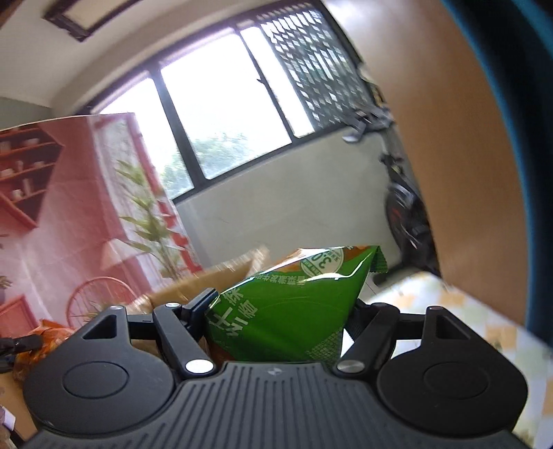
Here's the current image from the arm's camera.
Give the depth of the spot at (124,174) relative to the camera. (in cm)
130.4
What's the z-distance of the spot at (480,241) from the camera in cm?
32.7
what is distance of the spot at (99,191) to the camera
(in cm)
114.5
